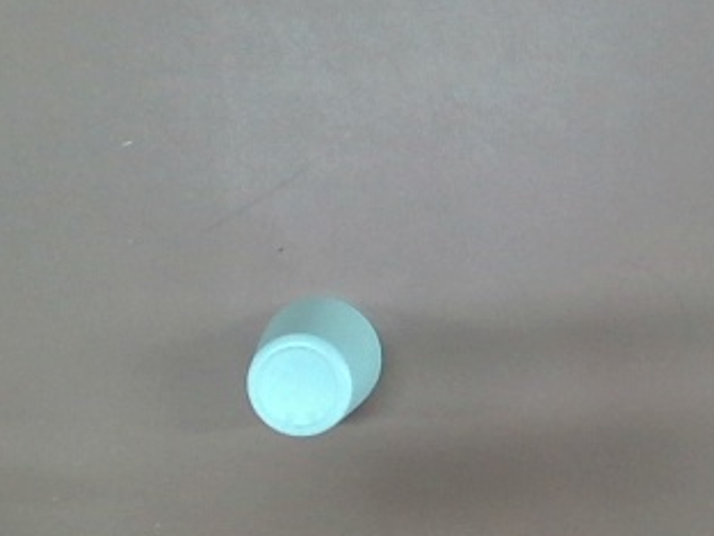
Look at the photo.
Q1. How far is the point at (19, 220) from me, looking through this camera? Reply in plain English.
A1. Roughly 22.2 inches from the viewpoint.

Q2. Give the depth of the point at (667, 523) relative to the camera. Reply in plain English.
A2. Around 21.2 inches.

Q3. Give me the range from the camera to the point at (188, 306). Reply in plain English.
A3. About 22.0 inches.

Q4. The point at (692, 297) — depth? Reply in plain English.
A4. I'd say 20.6 inches.

